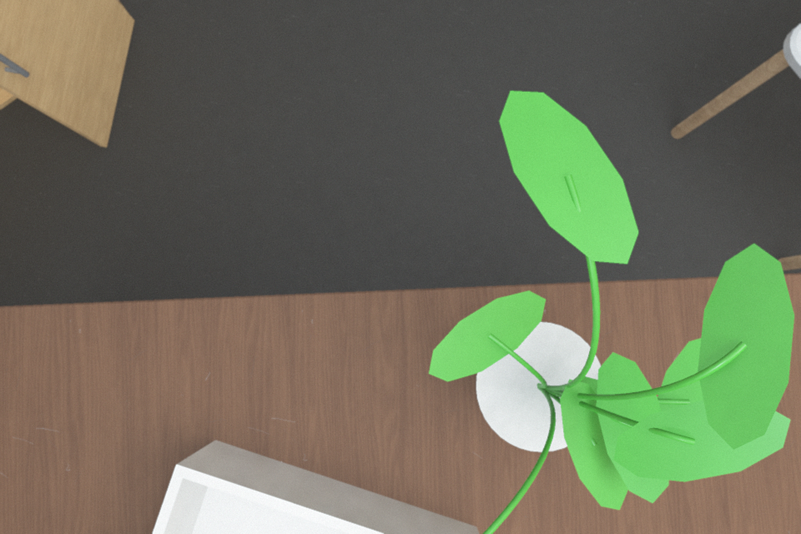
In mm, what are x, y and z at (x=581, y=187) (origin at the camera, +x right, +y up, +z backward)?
(94, 41, -326)

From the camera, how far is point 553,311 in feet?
2.31

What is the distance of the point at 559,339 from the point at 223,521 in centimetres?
40.9

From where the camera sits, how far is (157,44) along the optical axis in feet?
4.85

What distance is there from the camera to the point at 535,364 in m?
0.59

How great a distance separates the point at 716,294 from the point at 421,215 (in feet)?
3.64

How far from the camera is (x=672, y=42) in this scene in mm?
1473

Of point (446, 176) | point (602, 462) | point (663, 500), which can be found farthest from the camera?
point (446, 176)

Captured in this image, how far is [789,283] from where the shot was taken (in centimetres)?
70.5

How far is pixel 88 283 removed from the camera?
143.0 cm

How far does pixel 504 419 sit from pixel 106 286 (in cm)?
114.0

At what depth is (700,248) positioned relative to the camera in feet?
4.69

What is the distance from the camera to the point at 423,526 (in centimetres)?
62.6

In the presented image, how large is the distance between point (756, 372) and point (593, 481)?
190 mm

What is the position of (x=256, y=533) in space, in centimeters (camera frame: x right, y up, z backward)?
(-15.5, -28.8, -68.1)

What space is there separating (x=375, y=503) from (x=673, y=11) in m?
1.36

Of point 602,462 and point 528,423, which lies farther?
point 528,423

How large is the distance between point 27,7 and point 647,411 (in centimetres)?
119.4

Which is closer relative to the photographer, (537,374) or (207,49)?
(537,374)

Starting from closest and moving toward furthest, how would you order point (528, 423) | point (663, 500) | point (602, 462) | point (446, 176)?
point (602, 462) < point (528, 423) < point (663, 500) < point (446, 176)

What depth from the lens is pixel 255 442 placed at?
69.2cm

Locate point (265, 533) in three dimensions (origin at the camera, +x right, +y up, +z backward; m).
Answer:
(-0.145, -0.288, -0.681)
